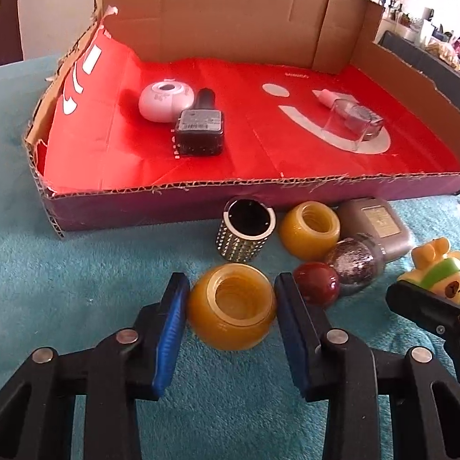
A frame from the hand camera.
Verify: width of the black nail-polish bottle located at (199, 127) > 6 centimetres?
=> No.
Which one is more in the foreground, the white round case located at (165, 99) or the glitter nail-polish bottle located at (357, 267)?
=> The glitter nail-polish bottle, I think.
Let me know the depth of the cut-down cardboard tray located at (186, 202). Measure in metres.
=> It's about 0.14 metres away.
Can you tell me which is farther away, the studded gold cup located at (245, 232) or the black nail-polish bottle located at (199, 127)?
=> The black nail-polish bottle, by depth.
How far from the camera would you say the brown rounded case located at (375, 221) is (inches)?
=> The camera is 7 inches from the brown rounded case located at (375, 221).
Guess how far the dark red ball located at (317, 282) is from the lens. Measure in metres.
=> I'd say 0.13 metres.
